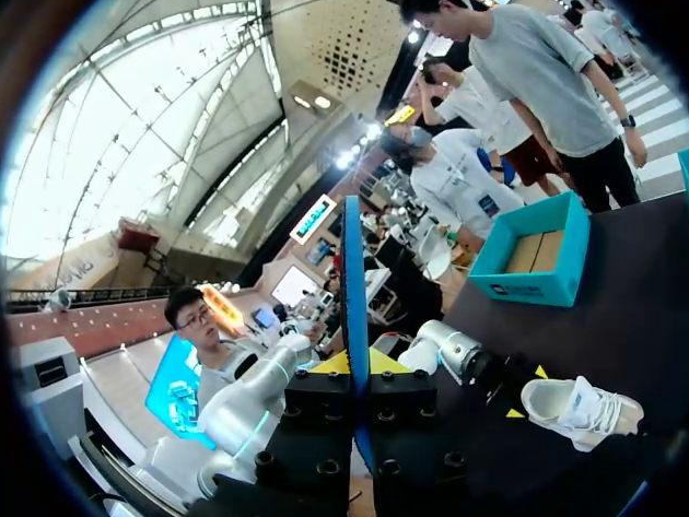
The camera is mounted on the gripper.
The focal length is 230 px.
Give the depth of the surface at <310, 251> relative to the camera. I need it in centimeters. Just the number. 741
Depth ordering question: the surface at <310, 159> in front of the surface at <176, 215> relative to the camera? no
Based on this photo, what's the distance between the surface at <198, 281> and the surface at <404, 215>? I need it in centimeters. Just the number. 616
Between the surface at <176, 215> and the surface at <310, 251>, how far is it? I need it in centimeters. Just the number. 431
How far away does the surface at <198, 281> sit from the point where this was shot? I need it in centimeters. Just the number. 603
How far is the surface at <403, 235> from me, looking through this camera? I need it in centimeters. Just the number. 457
